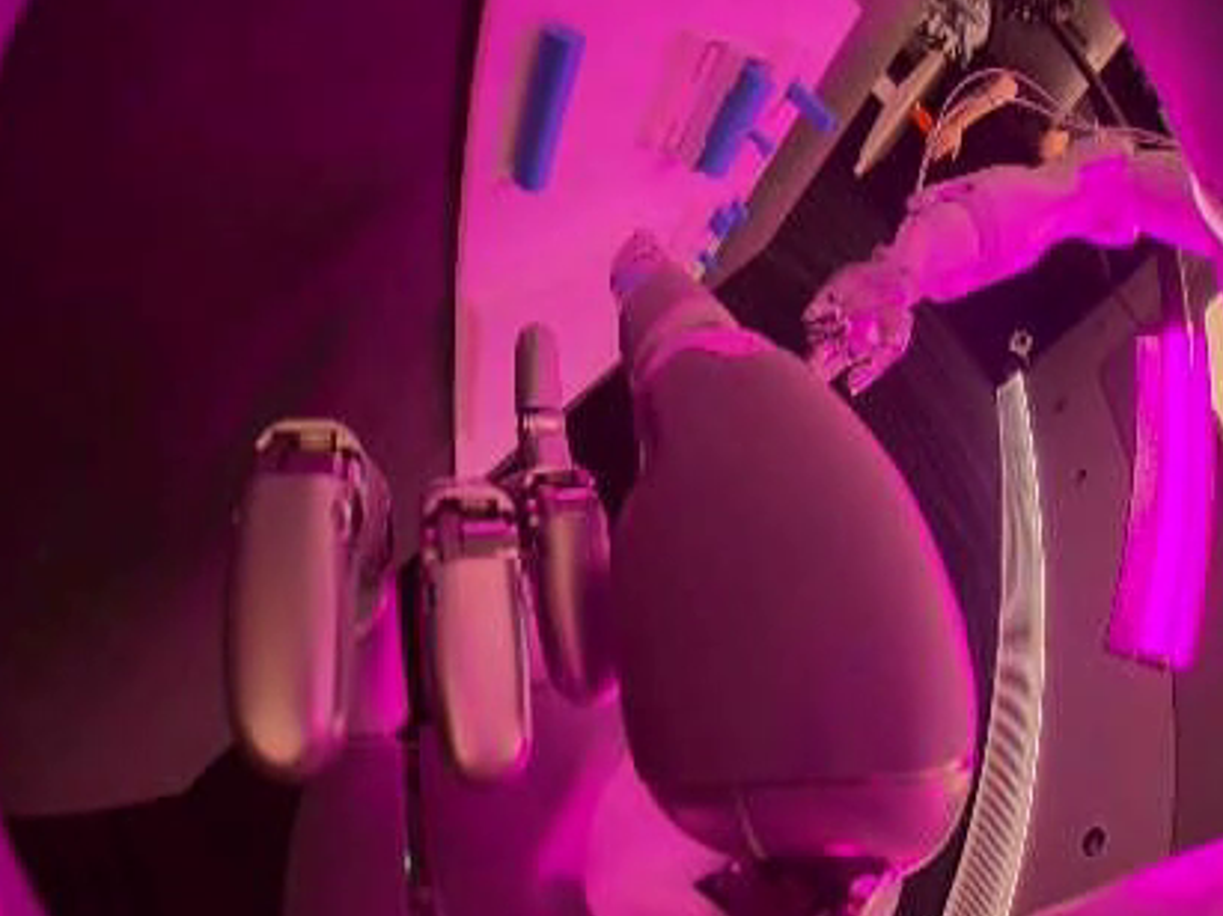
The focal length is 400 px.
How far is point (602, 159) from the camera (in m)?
0.19
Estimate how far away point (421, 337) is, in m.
0.18
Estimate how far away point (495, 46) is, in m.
0.10
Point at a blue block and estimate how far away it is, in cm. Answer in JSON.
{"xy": [557, 55], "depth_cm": 10.4}
